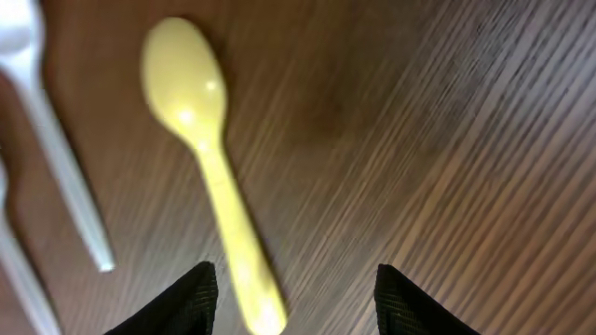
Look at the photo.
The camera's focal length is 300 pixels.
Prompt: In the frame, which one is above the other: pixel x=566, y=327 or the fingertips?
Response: the fingertips

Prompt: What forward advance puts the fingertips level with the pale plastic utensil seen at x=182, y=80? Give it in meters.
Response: ~0.060 m

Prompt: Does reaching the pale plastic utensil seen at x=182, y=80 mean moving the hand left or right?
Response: left

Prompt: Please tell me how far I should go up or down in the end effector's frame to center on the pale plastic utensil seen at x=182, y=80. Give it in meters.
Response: up 0.051 m

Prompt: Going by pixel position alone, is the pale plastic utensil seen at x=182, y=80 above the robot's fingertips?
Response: yes

